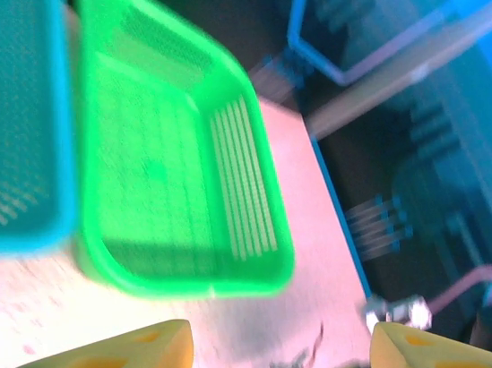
### Do we move right or left to line up with the green basket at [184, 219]?
Left

### Determine the axial distance between the fingertips and the green basket.
Roughly 0.334m

